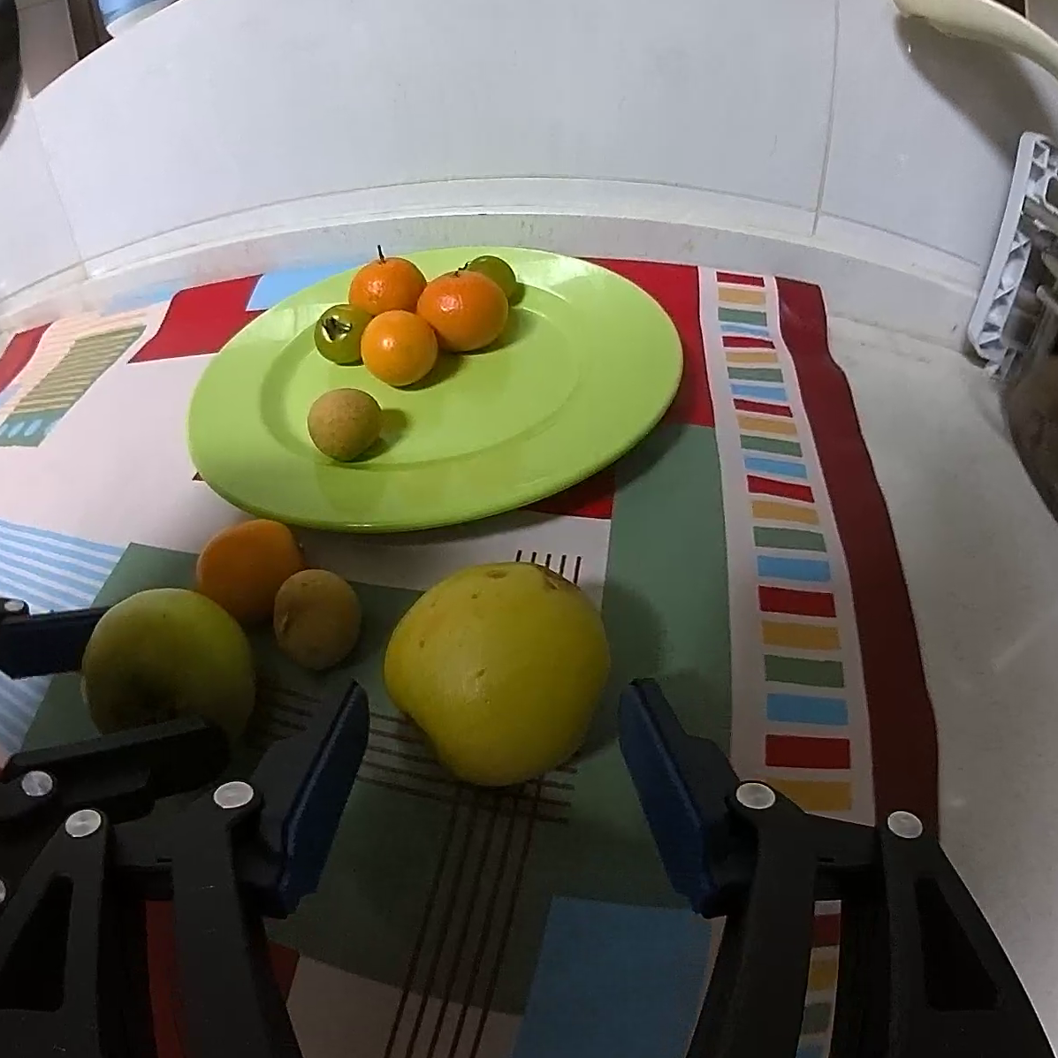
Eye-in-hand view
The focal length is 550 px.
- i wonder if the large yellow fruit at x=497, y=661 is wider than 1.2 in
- Yep
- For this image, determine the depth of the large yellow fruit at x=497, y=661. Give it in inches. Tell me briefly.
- It's 3.9 in away.
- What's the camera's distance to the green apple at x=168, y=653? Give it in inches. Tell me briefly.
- Around 4.4 in.
